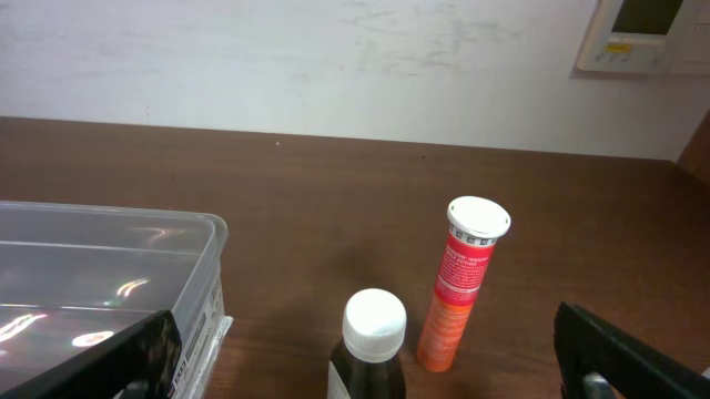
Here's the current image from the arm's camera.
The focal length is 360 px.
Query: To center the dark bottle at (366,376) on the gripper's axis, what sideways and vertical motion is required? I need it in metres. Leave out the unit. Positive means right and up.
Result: 0.007, -0.074
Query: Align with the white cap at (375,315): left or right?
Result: right
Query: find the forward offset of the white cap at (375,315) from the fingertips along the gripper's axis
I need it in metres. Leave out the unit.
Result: 0.056
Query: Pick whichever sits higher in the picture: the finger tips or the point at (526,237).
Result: the point at (526,237)
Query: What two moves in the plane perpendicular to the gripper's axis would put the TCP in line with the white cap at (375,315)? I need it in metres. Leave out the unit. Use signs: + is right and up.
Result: 0.011, -0.046
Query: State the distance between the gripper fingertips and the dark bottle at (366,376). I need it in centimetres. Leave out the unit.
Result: 8.7
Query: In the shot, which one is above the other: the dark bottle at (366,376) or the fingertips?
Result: the fingertips
